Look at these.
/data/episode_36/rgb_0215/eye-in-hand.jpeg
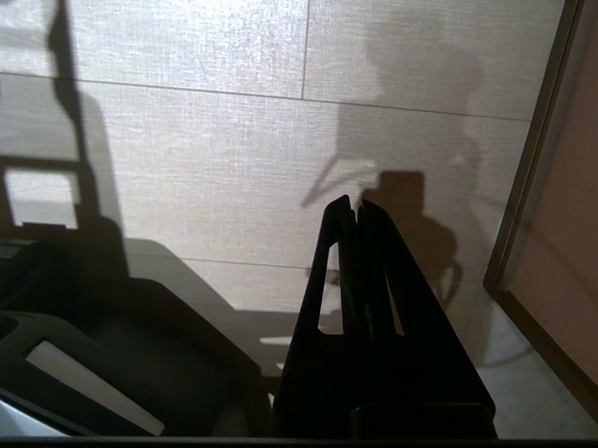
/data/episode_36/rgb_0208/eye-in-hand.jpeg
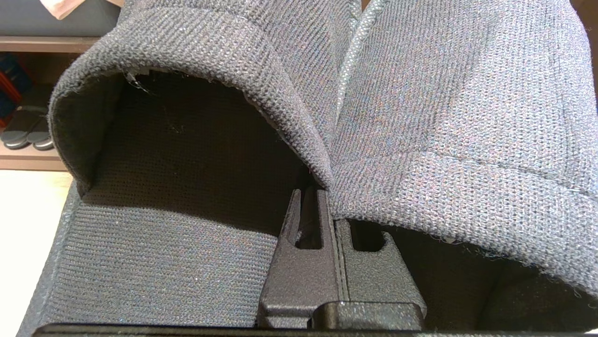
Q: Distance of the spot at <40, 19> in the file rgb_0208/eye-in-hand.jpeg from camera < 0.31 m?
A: No
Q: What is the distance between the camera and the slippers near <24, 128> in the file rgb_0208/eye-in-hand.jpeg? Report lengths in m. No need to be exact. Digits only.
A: 0.90
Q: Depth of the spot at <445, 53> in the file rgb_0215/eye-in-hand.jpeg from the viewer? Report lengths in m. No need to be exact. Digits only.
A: 0.40
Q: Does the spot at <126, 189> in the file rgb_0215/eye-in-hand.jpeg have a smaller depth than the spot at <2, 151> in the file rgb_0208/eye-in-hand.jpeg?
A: Yes
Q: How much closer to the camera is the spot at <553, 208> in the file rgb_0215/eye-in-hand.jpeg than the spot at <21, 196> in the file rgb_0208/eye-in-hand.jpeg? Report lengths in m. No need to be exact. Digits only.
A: 0.51
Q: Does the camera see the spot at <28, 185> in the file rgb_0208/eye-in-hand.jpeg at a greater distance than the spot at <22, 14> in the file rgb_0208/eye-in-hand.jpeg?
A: Yes
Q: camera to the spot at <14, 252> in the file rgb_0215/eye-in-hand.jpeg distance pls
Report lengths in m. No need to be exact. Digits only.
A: 0.41
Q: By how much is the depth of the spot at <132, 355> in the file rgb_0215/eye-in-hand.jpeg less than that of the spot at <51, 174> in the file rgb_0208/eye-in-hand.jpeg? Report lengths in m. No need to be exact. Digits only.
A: 0.52
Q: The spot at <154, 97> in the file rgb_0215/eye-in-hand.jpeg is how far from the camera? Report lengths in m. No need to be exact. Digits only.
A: 0.43
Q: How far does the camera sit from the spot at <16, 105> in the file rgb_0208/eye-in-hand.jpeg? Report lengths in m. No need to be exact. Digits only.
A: 0.97
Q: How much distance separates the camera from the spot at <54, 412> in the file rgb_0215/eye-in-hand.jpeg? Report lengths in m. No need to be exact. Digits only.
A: 0.27
